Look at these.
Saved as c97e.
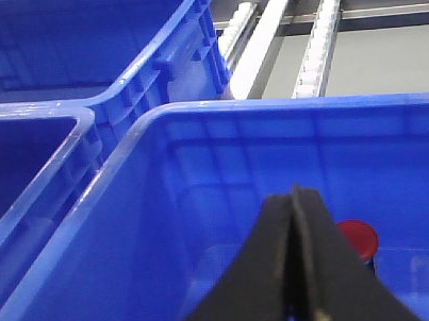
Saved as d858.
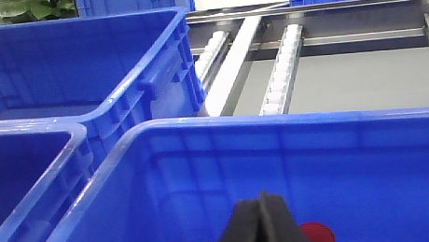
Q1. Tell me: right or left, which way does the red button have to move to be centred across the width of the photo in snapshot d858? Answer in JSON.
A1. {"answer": "left"}

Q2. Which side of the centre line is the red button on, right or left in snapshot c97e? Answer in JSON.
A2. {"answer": "right"}

